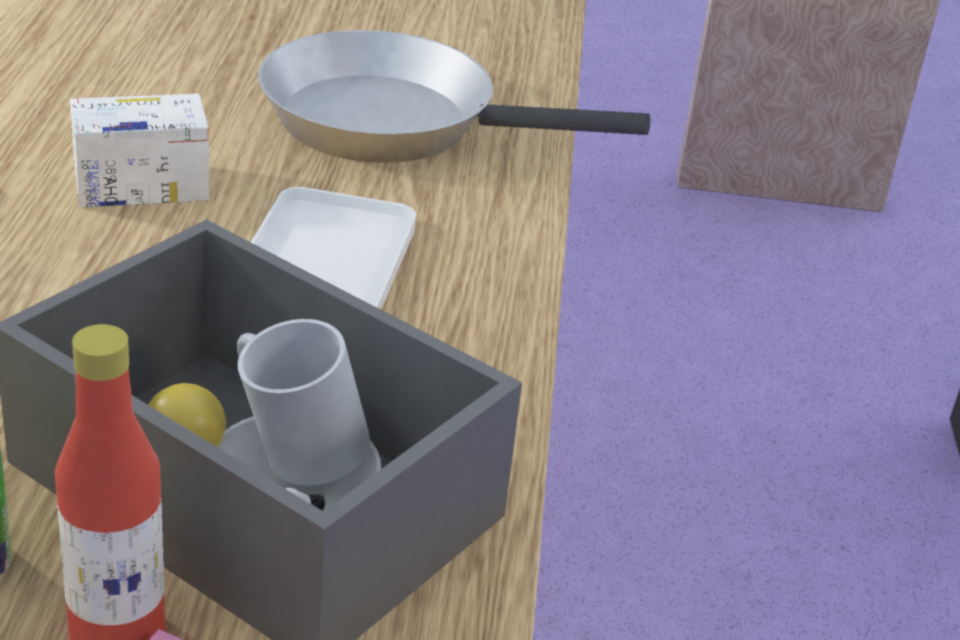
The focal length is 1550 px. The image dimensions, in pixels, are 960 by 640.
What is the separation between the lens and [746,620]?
81.30 inches

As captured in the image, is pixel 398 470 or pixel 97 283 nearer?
pixel 398 470

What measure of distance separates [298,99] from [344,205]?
222mm

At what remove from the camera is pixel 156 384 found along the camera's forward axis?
1.20 m

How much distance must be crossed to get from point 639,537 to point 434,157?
0.83m

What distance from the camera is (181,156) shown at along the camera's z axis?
141.0 centimetres

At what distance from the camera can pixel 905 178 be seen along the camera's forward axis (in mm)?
3160

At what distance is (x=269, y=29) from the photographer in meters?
1.77

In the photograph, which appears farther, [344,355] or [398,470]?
[344,355]

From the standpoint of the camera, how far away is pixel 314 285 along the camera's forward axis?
112.4 cm

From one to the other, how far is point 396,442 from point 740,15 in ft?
6.19

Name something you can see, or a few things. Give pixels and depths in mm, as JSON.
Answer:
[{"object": "pan", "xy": [400, 97], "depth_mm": 1647}, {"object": "box", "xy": [140, 150], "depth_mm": 1395}]

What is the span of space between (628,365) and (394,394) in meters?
1.44

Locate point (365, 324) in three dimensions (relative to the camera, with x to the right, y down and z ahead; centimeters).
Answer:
(-8.2, 0.3, 110.6)

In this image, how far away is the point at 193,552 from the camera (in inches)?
39.79

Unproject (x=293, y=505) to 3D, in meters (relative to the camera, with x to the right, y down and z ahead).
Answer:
(-0.111, 0.111, 0.926)

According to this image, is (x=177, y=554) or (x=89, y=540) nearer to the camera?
(x=89, y=540)

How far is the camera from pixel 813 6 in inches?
110.52
